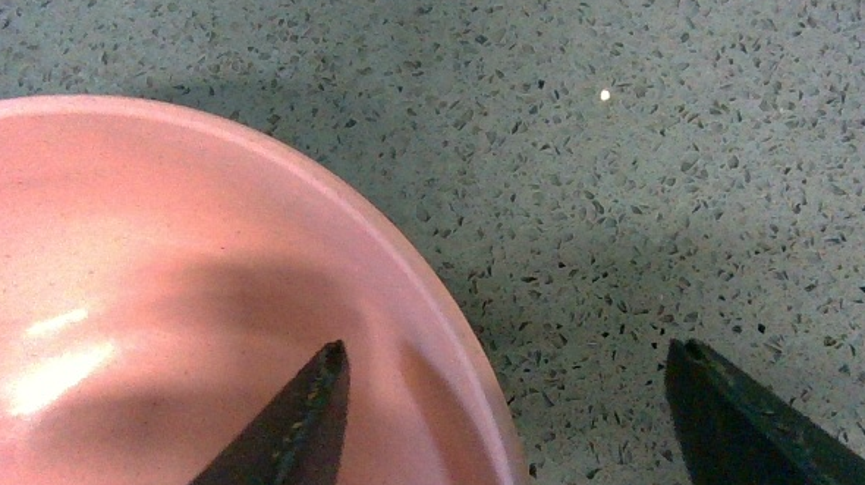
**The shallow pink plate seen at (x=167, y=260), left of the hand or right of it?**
left

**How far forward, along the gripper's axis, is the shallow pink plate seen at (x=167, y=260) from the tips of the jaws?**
about 26 millimetres

